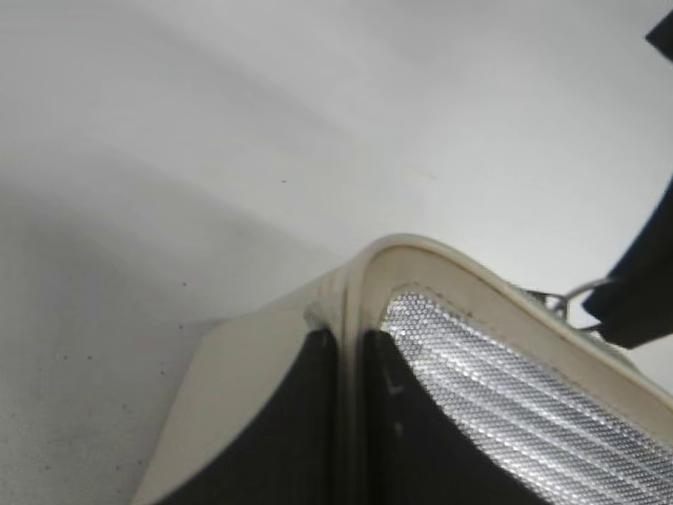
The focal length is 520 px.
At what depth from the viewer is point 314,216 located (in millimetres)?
272

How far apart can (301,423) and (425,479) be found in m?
0.022

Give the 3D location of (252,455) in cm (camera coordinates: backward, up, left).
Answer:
(-7.2, -3.1, 1.2)

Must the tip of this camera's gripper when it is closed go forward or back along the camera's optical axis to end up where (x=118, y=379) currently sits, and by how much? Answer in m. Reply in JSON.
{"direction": "forward", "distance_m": 0.098}

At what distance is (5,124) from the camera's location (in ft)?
0.758

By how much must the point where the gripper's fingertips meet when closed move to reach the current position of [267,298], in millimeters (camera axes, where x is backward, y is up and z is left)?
(-131, 5, 36)

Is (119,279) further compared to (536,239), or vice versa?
(536,239)

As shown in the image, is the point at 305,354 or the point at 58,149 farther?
the point at 58,149

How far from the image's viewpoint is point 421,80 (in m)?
0.324

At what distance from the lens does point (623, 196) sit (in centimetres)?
36.0

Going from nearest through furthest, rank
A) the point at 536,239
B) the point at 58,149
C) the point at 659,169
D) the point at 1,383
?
the point at 1,383
the point at 58,149
the point at 536,239
the point at 659,169

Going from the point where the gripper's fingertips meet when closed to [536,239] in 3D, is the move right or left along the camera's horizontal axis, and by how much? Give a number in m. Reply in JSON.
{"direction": "right", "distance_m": 0.121}

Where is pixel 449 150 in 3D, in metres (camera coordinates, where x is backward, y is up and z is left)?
(-0.317, 0.052, -0.069)

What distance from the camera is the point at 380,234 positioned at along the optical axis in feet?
0.928

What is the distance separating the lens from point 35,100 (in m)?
0.239

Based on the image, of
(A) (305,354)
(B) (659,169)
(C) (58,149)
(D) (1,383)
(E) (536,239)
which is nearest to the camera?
(A) (305,354)

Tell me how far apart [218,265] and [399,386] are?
0.169 meters

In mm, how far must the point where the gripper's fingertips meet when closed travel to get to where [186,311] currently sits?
136

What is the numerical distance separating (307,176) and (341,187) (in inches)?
0.78

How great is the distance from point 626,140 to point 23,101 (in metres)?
0.379

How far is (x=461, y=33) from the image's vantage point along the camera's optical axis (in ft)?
1.144

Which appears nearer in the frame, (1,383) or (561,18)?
(1,383)

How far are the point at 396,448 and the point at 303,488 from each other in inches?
0.64

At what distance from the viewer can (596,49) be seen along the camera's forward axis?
15.58 inches

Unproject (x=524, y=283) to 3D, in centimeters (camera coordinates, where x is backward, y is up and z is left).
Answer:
(-30.8, -2.9, -11.1)

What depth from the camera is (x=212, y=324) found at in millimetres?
238

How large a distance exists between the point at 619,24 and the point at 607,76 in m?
0.060
